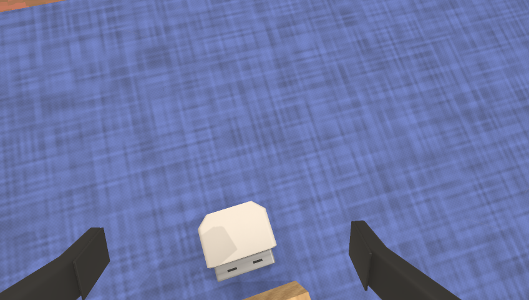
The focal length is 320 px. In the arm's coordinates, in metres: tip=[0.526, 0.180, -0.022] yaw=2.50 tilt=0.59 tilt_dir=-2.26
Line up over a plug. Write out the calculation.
Plug: at (237, 240)
Spot straight below the gripper: (235, 239)
Gap right in the image ≈ 0.001 m
Gap up in the image ≈ 0.000 m
Image right, in the arm's axes = (cos(yaw), sin(yaw)) = (cos(2.50), sin(2.50)) = (-0.801, 0.598)
Image up, in the arm's axes = (-sin(yaw), cos(yaw)) = (-0.598, -0.801)
Move = gap right × image right + gap up × image up = 0.001 × (-0.801, 0.598) + 0.000 × (-0.598, -0.801) = (-0.001, 0.001) m
New position = tip + move = (0.526, 0.180) + (-0.001, 0.001) = (0.525, 0.181) m
Distance to move = √((-0.001)² + 0.001²) = 0.001 m
Lined up before the move (within 0.02 m)? 0.001 < 0.02, so yes
